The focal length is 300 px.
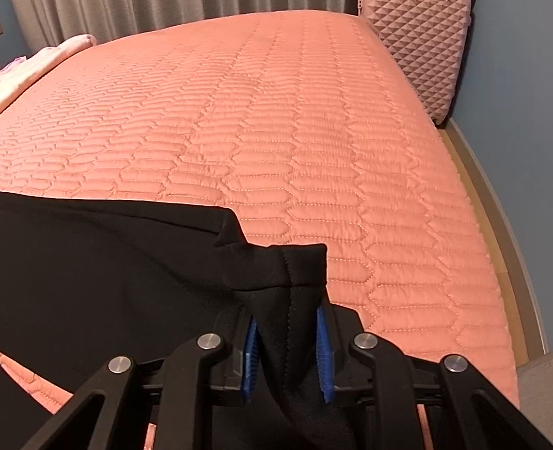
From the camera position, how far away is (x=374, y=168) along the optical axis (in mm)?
284

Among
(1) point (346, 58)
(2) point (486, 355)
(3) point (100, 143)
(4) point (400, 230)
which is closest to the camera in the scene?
(2) point (486, 355)

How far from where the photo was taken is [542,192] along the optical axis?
0.56 metres

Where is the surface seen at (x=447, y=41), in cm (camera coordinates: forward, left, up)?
(82.5, -63.7, 67.8)

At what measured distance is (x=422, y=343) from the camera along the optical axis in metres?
0.17

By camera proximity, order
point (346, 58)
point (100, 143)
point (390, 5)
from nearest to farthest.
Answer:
point (100, 143) → point (346, 58) → point (390, 5)

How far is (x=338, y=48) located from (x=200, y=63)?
272 millimetres

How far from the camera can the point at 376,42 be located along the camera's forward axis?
0.54 meters

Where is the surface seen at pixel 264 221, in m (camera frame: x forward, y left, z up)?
(0.248, 0.010, 0.003)

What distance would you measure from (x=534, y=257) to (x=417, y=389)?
33.90 inches

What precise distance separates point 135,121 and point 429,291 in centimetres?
41.6

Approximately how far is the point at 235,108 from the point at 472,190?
0.94 m

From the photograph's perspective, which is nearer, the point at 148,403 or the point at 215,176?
the point at 148,403

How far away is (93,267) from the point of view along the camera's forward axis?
0.22m

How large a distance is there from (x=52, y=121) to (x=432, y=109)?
1318mm

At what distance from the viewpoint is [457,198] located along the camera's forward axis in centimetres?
25.6

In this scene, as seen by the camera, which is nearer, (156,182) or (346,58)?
(156,182)

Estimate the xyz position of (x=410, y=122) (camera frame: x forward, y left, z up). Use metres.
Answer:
(0.334, -0.169, 0.128)

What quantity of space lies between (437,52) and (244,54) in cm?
82.5

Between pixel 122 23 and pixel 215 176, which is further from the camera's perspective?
pixel 122 23

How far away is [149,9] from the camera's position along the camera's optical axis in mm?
1123

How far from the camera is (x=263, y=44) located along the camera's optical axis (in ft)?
1.80

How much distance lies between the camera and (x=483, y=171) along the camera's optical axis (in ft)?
2.88
